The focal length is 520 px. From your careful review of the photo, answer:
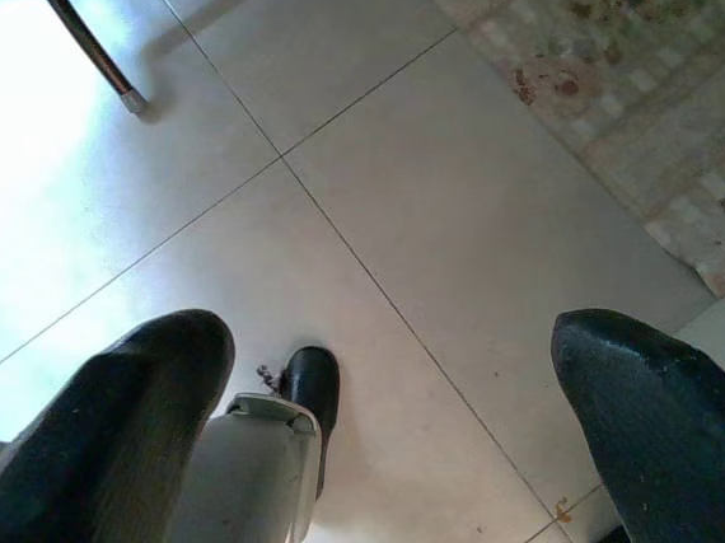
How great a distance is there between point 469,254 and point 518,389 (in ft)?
0.600

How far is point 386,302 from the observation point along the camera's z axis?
2.186 feet

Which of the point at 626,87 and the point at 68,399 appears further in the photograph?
the point at 626,87

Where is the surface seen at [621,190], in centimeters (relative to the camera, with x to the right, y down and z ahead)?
(34.4, -10.8, 67.9)

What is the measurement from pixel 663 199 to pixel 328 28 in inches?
19.96

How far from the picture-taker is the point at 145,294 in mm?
675

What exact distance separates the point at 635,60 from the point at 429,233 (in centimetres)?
37.1

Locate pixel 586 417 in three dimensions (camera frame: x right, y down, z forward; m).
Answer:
(0.039, 0.026, 0.090)

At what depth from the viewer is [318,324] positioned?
66.5 centimetres

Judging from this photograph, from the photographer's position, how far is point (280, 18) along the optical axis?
0.709 m

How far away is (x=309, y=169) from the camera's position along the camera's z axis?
687 millimetres

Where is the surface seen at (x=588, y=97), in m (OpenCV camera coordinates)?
(0.306, -0.236, 0.691)

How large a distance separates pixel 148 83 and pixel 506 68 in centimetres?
49.2

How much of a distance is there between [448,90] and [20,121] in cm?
59.0

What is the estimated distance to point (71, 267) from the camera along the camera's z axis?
682mm

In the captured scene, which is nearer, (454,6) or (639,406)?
(639,406)

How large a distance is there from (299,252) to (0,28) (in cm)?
53.3

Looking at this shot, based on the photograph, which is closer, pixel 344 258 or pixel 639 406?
pixel 639 406

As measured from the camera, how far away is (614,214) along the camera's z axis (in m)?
0.676

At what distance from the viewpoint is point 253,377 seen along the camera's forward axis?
661 mm

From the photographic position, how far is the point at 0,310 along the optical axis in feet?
2.233
